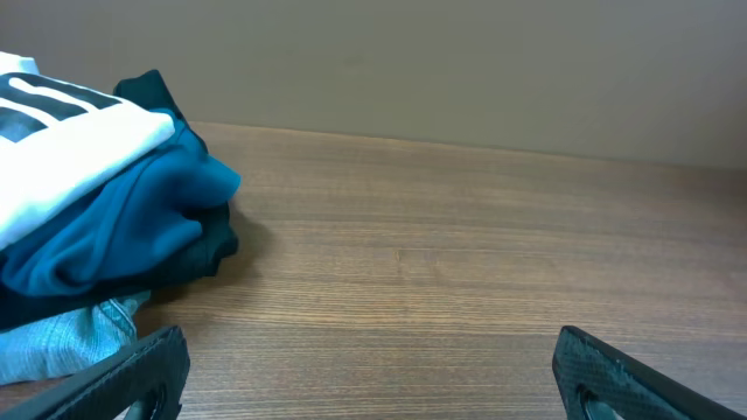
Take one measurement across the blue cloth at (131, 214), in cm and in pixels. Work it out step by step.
Actual size: about 15.4 cm
Edge pixels: (46, 295), (203, 147)
Apparent size = sqrt((203 - 46)^2 + (295 - 147)^2) = 216 px
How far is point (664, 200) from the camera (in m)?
0.564
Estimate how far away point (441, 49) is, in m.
0.544
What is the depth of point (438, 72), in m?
0.564
